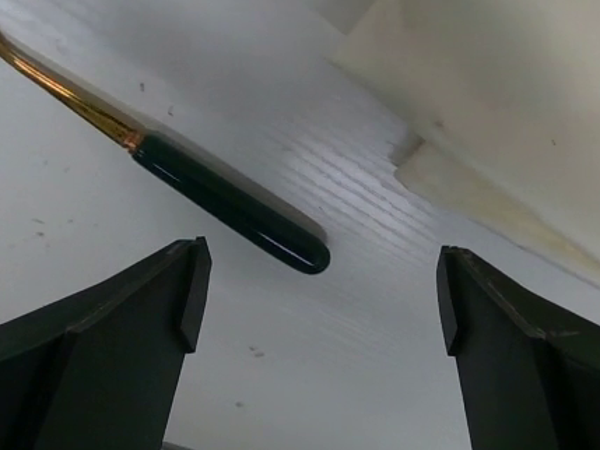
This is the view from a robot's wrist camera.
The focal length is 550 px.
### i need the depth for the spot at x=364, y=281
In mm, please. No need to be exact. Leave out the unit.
229

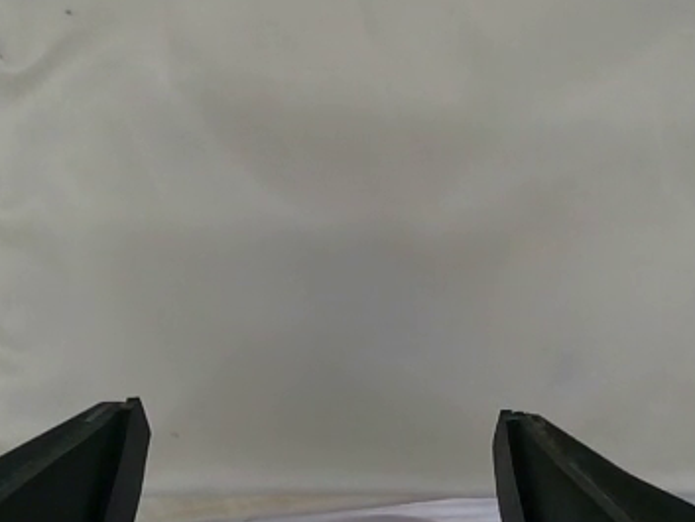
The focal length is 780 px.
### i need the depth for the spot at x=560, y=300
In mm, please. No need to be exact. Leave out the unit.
350

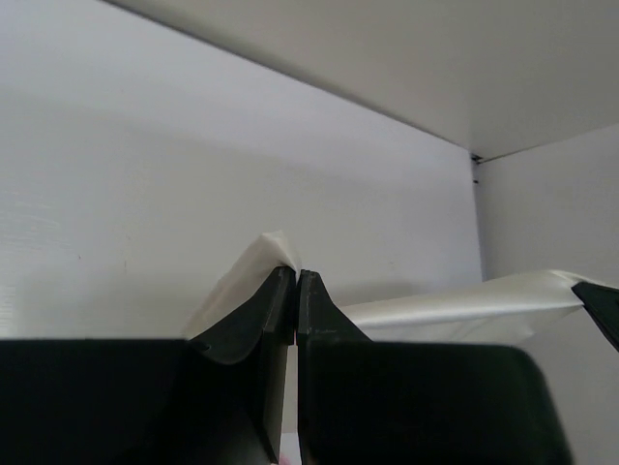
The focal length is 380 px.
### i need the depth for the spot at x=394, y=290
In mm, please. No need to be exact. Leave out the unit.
670

